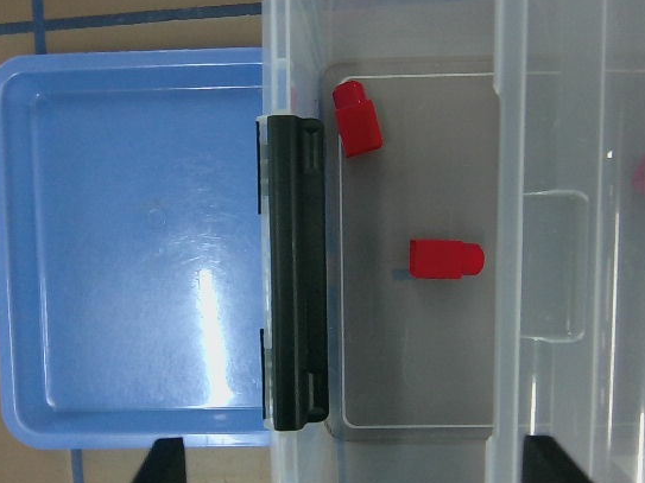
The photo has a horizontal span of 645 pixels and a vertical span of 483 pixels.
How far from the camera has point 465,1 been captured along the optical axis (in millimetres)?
471

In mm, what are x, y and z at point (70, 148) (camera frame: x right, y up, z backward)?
(-222, 82, -482)

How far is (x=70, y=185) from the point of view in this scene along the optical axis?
0.483m

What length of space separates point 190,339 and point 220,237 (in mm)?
95

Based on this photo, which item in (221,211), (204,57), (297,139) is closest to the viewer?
(297,139)

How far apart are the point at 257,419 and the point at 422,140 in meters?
0.282

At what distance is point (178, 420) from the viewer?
19.01 inches

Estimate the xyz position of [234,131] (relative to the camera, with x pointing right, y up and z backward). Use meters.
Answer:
(-0.077, 0.097, -0.480)

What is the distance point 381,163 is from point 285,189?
7.39 inches

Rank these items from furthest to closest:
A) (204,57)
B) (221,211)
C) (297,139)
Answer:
(221,211) → (204,57) → (297,139)

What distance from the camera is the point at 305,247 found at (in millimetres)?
314

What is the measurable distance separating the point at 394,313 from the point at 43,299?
31.3cm

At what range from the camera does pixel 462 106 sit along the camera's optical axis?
47.5 centimetres

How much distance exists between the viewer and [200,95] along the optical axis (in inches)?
18.81

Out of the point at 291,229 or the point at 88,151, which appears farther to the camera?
the point at 88,151

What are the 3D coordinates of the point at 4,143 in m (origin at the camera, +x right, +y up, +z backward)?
(-0.270, 0.084, -0.463)

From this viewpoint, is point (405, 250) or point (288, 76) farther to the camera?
point (405, 250)

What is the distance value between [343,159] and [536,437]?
360 millimetres

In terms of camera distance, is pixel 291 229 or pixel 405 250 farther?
pixel 405 250

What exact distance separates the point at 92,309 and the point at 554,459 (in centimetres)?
44.2

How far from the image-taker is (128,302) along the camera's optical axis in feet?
1.595

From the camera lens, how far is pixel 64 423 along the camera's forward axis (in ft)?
1.576

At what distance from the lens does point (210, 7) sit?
47.7cm
